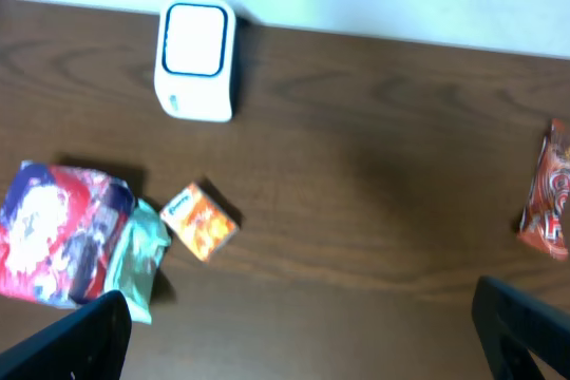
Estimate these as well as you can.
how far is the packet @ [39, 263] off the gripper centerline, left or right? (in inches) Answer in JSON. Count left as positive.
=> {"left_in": 9.5}
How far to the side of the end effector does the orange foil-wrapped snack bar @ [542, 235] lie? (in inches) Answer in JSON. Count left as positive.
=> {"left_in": -10.7}
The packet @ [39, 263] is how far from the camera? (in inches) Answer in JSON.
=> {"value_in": 12.7}
